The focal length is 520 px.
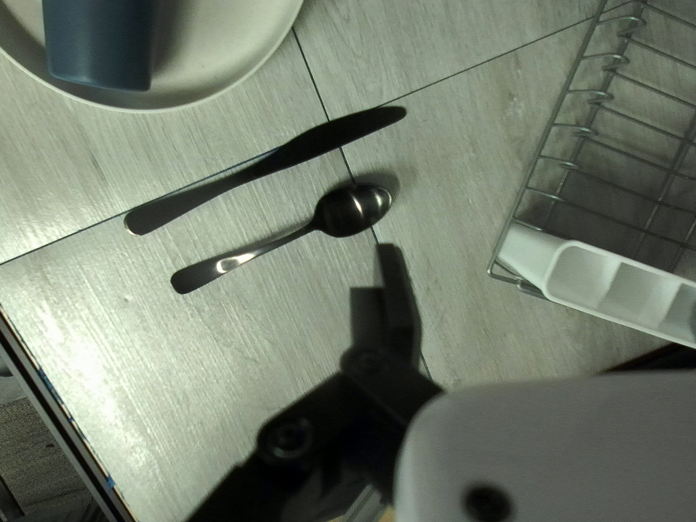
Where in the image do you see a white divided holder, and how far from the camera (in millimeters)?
[610, 280], 362 millimeters

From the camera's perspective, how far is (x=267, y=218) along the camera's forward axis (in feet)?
1.396

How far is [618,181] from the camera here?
448 millimetres

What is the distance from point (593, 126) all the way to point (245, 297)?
323 millimetres

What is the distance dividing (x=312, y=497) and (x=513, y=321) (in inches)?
16.06

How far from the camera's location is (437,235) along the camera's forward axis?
446 millimetres

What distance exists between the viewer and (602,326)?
48.7 centimetres

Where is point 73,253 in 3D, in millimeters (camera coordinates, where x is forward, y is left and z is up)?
(415, 220, 6)

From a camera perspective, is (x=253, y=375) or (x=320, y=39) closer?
(x=320, y=39)

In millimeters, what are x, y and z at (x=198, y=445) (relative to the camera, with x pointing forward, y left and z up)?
(474, 136, -169)

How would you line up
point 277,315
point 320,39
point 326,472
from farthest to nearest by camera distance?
point 277,315 > point 320,39 > point 326,472

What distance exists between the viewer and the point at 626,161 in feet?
1.457

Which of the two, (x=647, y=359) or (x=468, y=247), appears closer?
(x=468, y=247)

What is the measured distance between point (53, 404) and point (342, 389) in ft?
1.429

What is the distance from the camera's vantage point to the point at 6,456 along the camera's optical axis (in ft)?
4.452

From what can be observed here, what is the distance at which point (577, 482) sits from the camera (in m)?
0.069

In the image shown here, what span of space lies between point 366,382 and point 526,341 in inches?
16.35

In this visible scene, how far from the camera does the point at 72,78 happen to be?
1.066 feet
